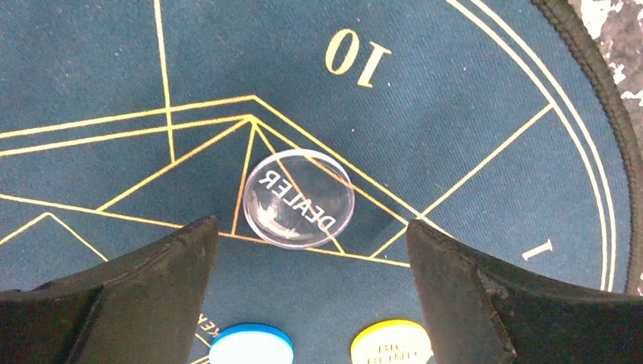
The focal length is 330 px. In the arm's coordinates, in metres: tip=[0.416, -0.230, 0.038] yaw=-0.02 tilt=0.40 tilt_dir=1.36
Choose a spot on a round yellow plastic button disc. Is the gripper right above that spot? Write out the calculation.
Round yellow plastic button disc: pixel (393, 341)
Where the gripper would land: (309, 215)
Error right in the picture ≈ 0.052 m
Error up in the picture ≈ -0.095 m
Picture right, in the arm's axes = (cos(yaw), sin(yaw)) = (cos(-0.02), sin(-0.02)) = (1.000, -0.020)
Picture up, in the arm's axes = (-sin(yaw), cos(yaw)) = (0.020, 1.000)
Move = error right × picture right + error up × picture up = 0.052 × (1.000, -0.020) + (-0.095) × (0.020, 1.000) = (0.050, -0.096) m
New position = tip + move = (0.416, -0.230) + (0.050, -0.096) = (0.466, -0.326) m
Length of the move = √(0.050² + (-0.096)²) = 0.108 m
Lined up (within 0.02 m)? 0.108 ≥ 0.02, so no
